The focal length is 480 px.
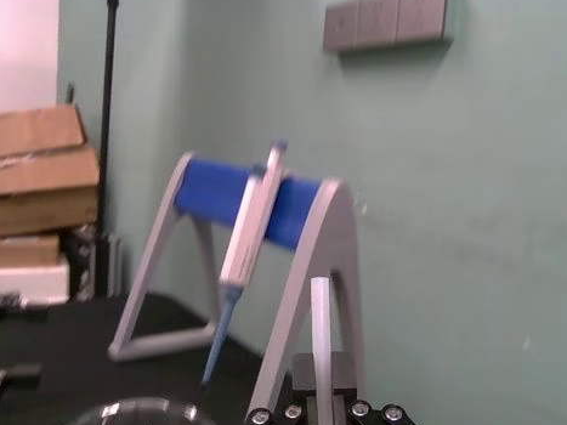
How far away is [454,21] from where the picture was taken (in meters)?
0.73

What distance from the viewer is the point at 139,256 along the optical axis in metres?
1.70

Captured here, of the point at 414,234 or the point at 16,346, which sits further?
the point at 414,234

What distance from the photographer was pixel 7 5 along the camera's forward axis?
2.37 meters

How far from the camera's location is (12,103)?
246.3 centimetres

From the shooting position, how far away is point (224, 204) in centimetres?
56.4

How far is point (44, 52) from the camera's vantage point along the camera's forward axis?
8.247ft

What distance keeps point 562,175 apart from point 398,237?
28.4cm

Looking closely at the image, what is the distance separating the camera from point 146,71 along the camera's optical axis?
5.339 ft

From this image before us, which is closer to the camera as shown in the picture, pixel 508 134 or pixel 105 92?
pixel 508 134

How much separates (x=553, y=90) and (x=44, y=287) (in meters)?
1.66

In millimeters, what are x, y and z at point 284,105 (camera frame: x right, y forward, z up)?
(3, 1060, 240)

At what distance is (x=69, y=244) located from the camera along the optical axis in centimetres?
184.7

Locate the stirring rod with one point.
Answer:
[319,333]

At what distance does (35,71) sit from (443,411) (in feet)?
8.41

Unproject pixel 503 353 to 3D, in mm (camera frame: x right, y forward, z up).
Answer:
(321, 696, -207)

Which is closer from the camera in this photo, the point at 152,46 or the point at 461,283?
the point at 461,283

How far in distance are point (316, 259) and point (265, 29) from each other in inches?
32.85
